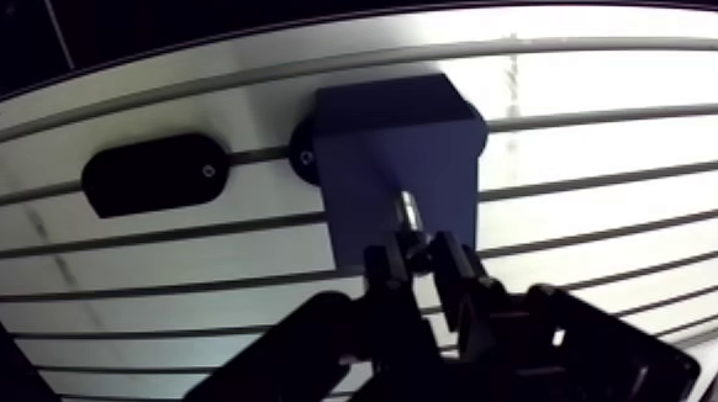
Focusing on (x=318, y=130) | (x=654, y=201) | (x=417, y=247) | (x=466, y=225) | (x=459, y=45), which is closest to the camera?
(x=417, y=247)

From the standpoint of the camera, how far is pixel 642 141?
0.957 feet

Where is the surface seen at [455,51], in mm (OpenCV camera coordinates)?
(56, -86, 259)

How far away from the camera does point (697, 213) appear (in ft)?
1.091

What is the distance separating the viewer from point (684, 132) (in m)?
0.289

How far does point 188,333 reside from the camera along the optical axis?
0.370 meters

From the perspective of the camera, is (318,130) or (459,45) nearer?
(318,130)

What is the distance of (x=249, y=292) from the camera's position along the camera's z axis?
0.344 metres

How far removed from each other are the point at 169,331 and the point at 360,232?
23.2cm

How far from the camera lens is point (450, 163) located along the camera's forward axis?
0.216 metres

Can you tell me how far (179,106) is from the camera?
26.5 cm

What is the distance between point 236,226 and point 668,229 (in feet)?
1.133

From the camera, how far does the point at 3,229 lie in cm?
30.3

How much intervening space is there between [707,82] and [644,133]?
68 millimetres

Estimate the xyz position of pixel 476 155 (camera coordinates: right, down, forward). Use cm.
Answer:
(5.5, -2.1, 21.5)

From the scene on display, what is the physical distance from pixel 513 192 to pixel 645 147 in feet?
0.355

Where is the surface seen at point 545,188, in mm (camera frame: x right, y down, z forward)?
(130, -9, 312)

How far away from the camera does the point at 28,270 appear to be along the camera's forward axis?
12.83 inches

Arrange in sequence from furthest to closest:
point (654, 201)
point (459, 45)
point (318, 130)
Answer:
point (654, 201)
point (459, 45)
point (318, 130)

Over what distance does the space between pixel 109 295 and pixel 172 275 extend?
7.0 centimetres

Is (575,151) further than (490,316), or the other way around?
(575,151)

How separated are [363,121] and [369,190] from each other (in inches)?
1.27

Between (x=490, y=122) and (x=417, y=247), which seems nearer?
(x=417, y=247)
